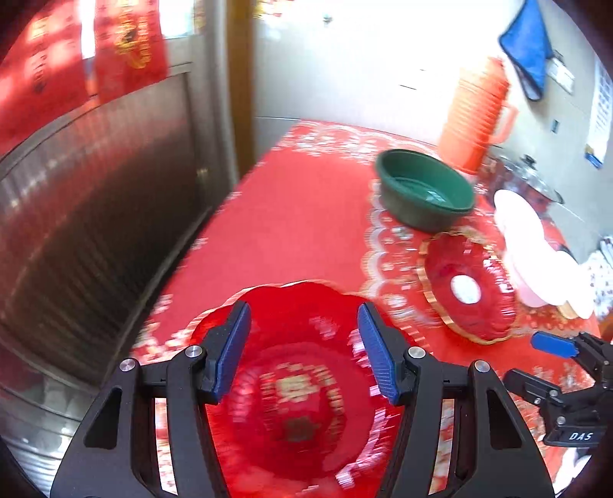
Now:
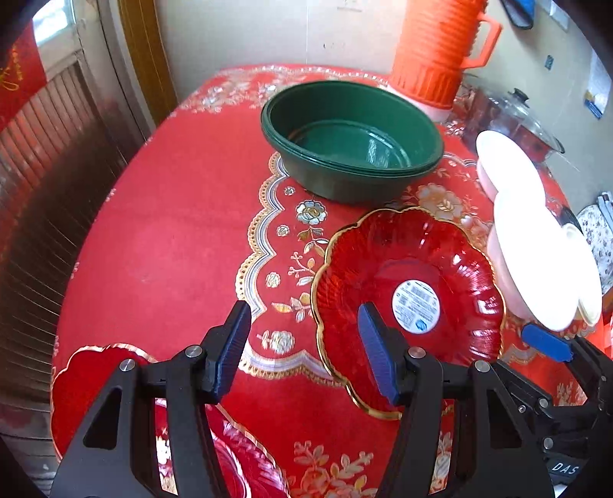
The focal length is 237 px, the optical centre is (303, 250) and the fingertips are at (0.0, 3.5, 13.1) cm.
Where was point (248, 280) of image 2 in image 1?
[370, 265]
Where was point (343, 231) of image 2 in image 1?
[428, 240]
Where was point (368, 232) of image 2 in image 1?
[438, 245]
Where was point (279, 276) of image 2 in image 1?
[390, 265]
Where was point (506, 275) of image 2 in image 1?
[518, 278]
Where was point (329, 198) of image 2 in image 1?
[412, 225]
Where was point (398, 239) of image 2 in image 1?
[453, 251]
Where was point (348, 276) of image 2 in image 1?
[430, 266]
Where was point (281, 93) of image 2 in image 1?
[384, 153]
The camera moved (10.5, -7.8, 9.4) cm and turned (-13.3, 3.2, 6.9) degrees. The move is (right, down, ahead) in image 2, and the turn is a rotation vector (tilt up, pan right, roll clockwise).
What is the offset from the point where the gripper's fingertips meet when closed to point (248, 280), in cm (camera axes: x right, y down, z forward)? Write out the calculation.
In image 1: (370, 265)
Lens distortion: small
Without the rotation = (370, 265) rotated by (13.3, -3.2, -6.9) degrees = (355, 202)
Shift in x = 355 − 248 = 107 px
Pixels from centre = 355 − 303 = 52 px
Depth = (focal length × move right − pixels from centre × move ahead) / shift = (237 × 10.5 − 52 × 9.4) / 107 = (2488.5 − 488.8) / 107 = 1999.7 / 107 = 18.7 cm
Right of the camera ≈ -4.5 cm
Down from the camera ≈ 2.4 cm
From the fingertips = (right, down, depth) − fingertips = (-4.5, 2.4, 18.7) − (0.0, 3.5, 13.1) = (-4.5, -1.1, 5.6) cm
Between the fingers? no
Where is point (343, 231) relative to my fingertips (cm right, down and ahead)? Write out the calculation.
In image 1: (428, 240)
Lens distortion: too large to triangulate
Depth by eye ≈ 16.4 cm
Right of the camera = (x − centre x) × depth / focal length = (343 − 303) × 16.4 / 237 = 2.8 cm
Down from the camera = (y − centre y) × depth / focal length = (231 − 250) × 16.4 / 237 = -1.3 cm
From the fingertips = (right, down, depth) − fingertips = (2.8, -1.3, 16.4) − (0.0, 3.5, 13.1) = (2.8, -4.8, 3.3) cm
Between the fingers? no
